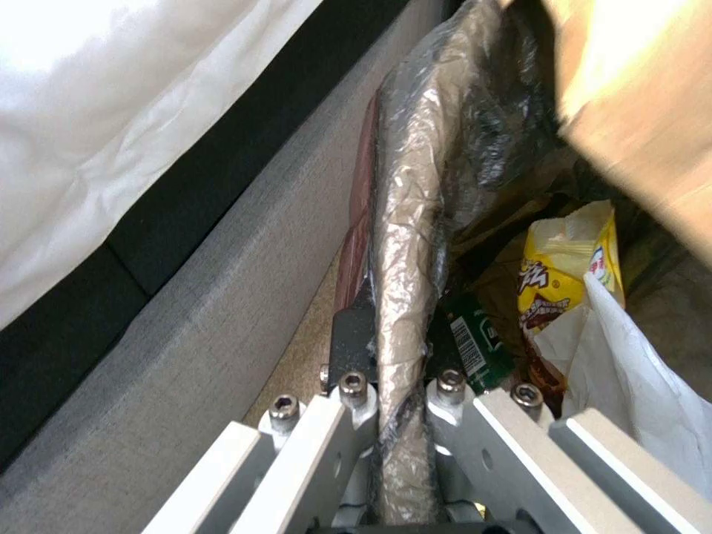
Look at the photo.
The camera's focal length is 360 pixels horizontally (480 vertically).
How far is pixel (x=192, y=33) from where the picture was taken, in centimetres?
approx. 23.0 cm
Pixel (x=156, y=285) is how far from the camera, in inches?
approx. 13.2 in
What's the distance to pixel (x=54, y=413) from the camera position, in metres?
approx. 0.294 m
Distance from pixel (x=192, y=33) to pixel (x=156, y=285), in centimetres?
approx. 18.1 cm
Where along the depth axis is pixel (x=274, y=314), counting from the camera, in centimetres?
approx. 45.7 cm
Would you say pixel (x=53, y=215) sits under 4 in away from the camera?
no
